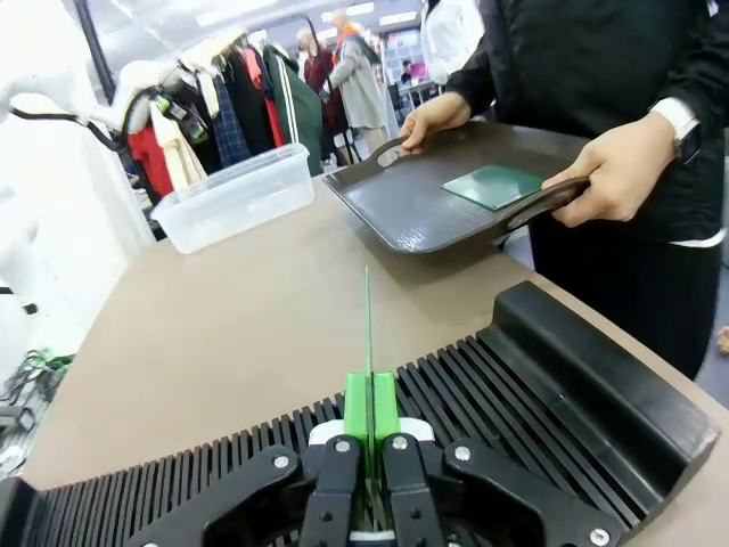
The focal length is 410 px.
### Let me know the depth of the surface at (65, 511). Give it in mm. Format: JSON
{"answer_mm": 224}

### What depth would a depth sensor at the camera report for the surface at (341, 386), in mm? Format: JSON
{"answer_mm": 295}

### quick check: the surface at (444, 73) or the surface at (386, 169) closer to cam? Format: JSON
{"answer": "surface at (386, 169)"}

